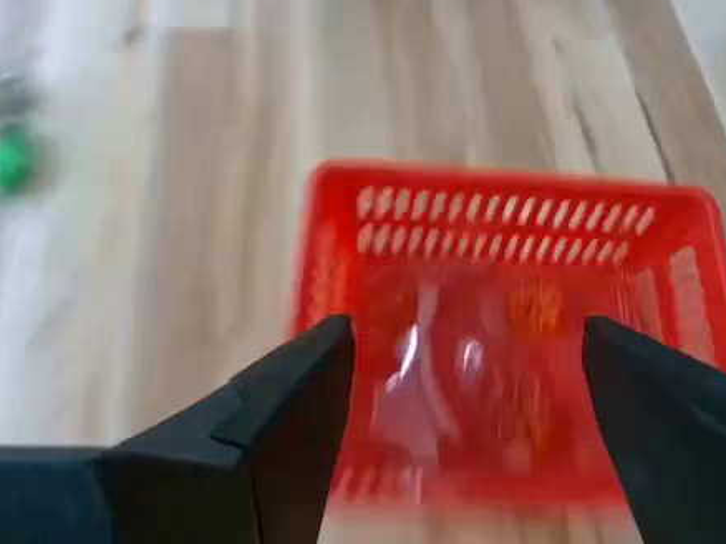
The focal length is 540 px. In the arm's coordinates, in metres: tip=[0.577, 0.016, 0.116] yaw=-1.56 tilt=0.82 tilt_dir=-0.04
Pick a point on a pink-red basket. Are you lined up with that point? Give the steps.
Pink-red basket: pixel (514, 320)
Going straight down, the gripper lands at: (437, 429)
Error right in the picture ≈ 0.034 m
Error up in the picture ≈ 0.045 m
Picture right, in the arm's axes = (cos(yaw), sin(yaw)) = (cos(-1.56), sin(-1.56)) = (0.011, -1.000)
Picture up, in the arm's axes = (-sin(yaw), cos(yaw)) = (1.000, 0.011)
Move = error right * picture right + error up * picture up = 0.034 * (0.011, -1.000) + 0.045 * (1.000, 0.011) = (0.045, -0.034) m
New position = tip + move = (0.577, 0.016) + (0.045, -0.034) = (0.622, -0.018) m
Length of the move = sqrt(0.045^2 + (-0.034)^2) = 0.056 m
Lined up (within 0.02 m)? 0.056 >= 0.02, so no
